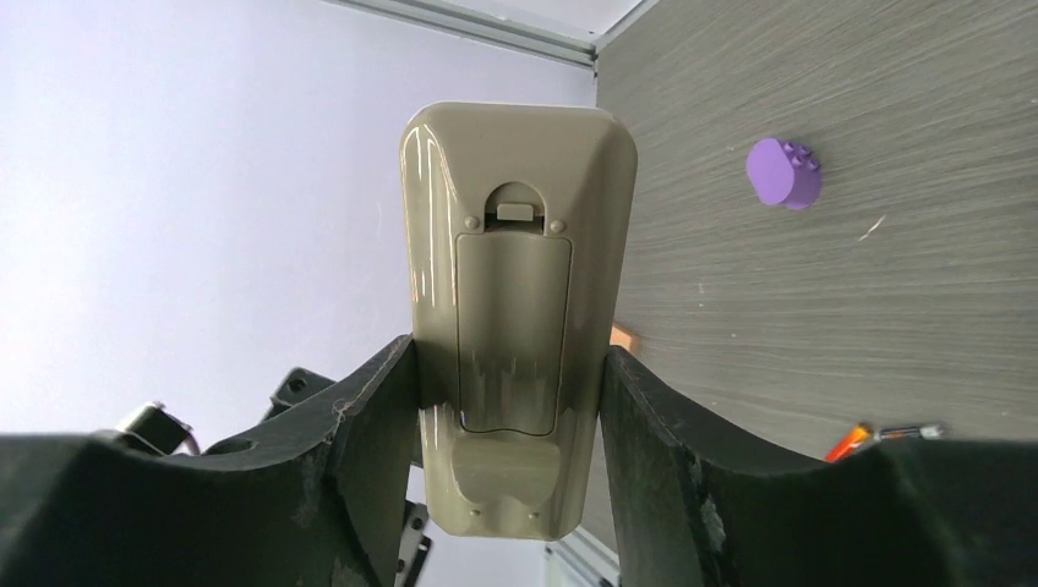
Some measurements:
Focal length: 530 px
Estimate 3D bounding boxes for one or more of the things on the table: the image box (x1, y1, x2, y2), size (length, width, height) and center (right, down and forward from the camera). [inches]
1. purple plastic block: [747, 137, 821, 210]; [2.4, 1.7, 1.2]; [9.0, -4.0, 17.6] in

